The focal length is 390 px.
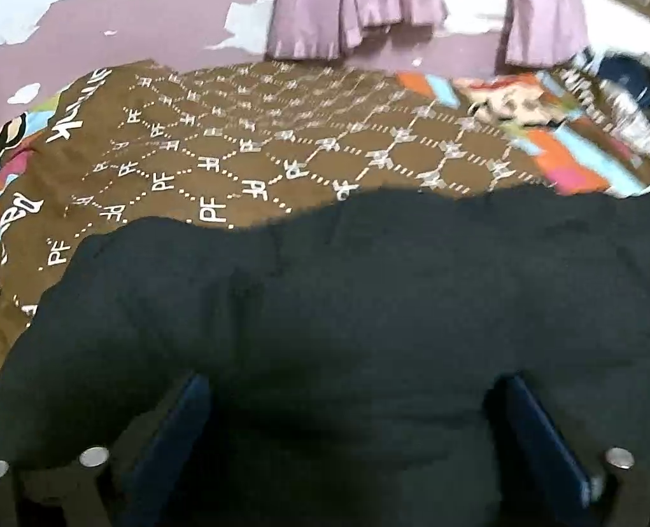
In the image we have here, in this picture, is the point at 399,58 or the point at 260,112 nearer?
the point at 260,112

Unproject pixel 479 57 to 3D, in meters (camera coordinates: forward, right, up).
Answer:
(1.082, 0.495, 0.684)

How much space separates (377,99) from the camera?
0.633m

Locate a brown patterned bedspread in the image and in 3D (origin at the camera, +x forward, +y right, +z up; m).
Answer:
[287, 145], at (0.505, -0.052, 0.158)

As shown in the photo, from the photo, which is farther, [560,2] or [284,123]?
[560,2]

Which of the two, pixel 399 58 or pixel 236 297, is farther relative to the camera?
pixel 399 58

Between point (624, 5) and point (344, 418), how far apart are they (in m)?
1.843

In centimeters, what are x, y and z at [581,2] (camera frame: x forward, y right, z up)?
(91.2, 87.5, 92.8)

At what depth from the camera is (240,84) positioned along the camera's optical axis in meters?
0.801

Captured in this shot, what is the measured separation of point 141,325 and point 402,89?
671 mm

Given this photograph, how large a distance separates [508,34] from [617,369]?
4.341 ft

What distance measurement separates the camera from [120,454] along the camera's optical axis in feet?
0.234

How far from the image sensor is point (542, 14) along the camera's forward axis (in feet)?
3.030

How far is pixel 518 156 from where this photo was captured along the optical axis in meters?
0.479

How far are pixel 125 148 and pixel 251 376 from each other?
1.741ft

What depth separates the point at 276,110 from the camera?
2.337 feet

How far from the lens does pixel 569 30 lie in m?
0.961

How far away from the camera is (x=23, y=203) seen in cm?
43.5
